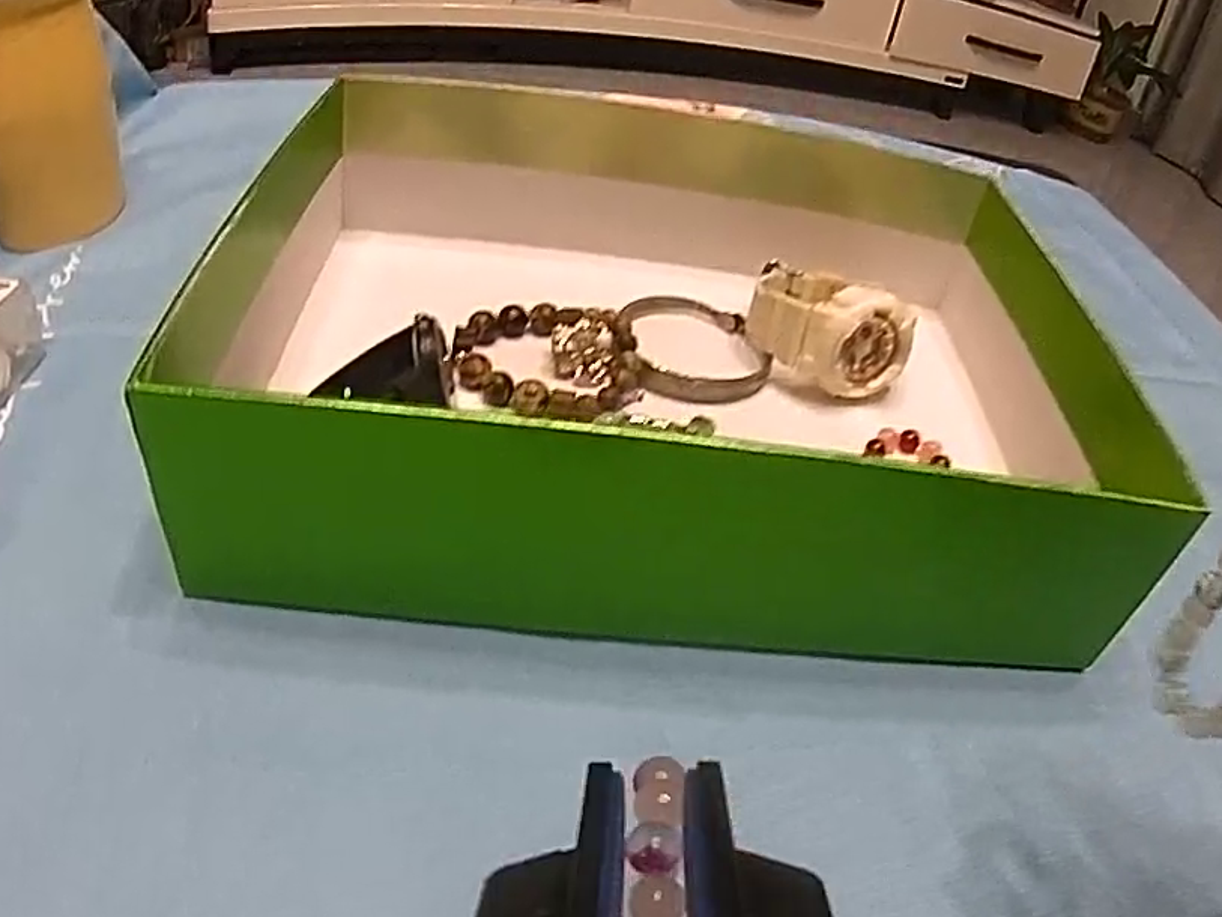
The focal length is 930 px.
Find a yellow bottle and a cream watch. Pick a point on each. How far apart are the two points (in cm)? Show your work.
Yellow bottle: pixel (42, 84), depth ≈ 28.6 cm
Cream watch: pixel (836, 335), depth ≈ 31.4 cm
Gap in the image plane ≈ 33.8 cm
Depth gap = 31.4 - 28.6 = 2.8 cm
Total distance = √(gap in the image plane² + depth gap²) = √(33.8² + 2.8²) = 33.9 cm
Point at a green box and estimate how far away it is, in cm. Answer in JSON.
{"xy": [284, 499], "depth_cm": 20.4}
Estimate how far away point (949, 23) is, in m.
1.782
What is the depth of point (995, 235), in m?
0.346
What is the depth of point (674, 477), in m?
0.203
